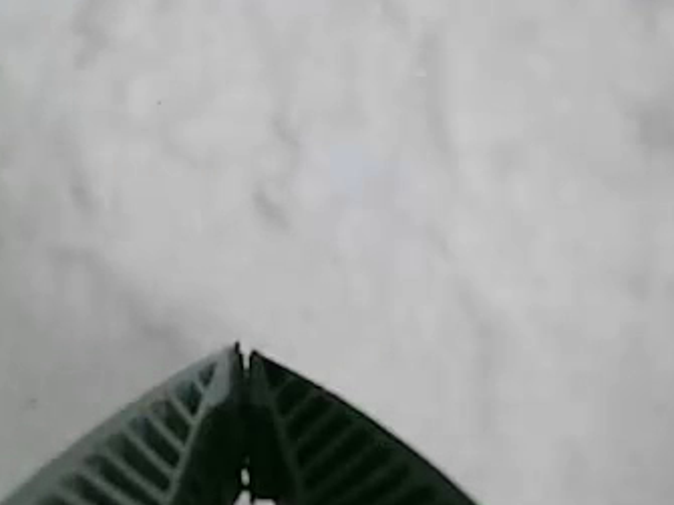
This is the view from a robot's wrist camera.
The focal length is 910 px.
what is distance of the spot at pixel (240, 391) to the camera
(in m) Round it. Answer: 0.12
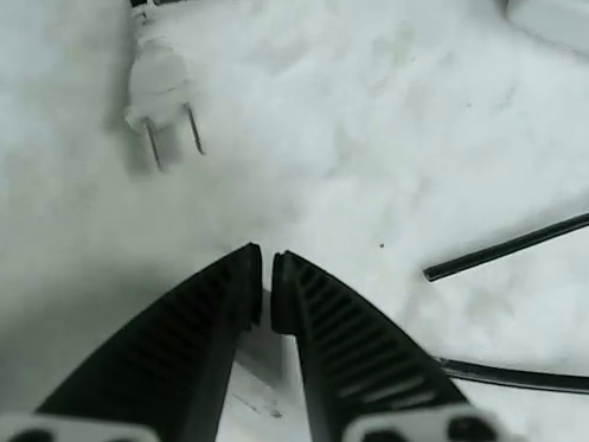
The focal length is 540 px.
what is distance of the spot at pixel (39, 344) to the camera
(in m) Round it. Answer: 0.15
